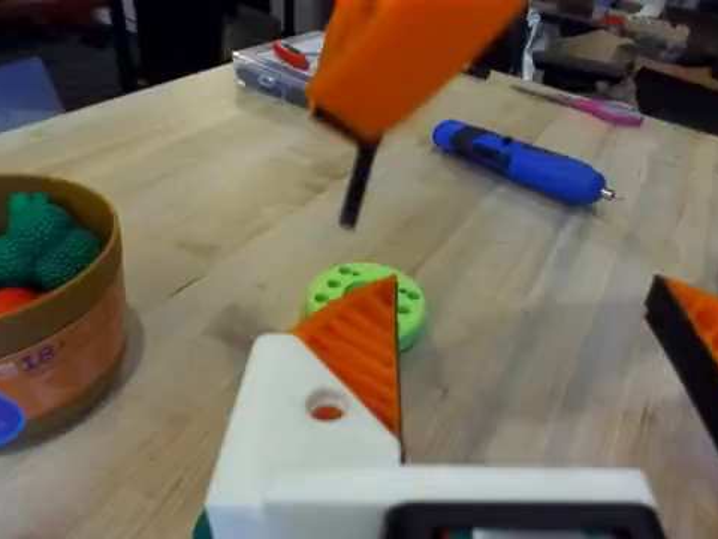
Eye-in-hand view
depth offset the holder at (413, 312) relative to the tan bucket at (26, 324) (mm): 136
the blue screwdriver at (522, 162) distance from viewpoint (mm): 585
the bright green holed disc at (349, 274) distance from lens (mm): 423
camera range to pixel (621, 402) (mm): 369
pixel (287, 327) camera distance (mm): 397
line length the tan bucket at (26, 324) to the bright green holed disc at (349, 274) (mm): 220
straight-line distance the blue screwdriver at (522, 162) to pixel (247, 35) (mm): 2139
